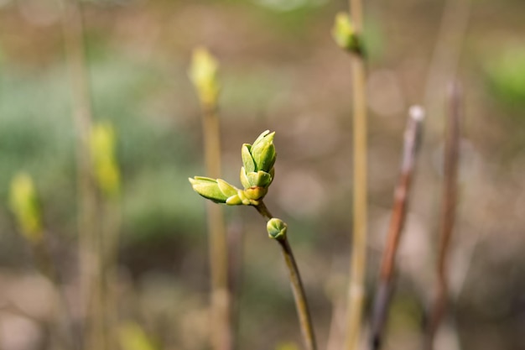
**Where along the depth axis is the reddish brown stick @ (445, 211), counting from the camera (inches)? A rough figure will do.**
Approximately 12in.

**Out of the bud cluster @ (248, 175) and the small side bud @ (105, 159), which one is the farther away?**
Probably the small side bud.

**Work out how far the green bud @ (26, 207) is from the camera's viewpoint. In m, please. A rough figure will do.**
Somewhere near 0.33m.

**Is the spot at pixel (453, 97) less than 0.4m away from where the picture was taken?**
yes

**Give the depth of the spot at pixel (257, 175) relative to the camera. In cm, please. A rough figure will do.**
Its depth is about 21cm.

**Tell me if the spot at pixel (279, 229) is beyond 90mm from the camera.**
yes

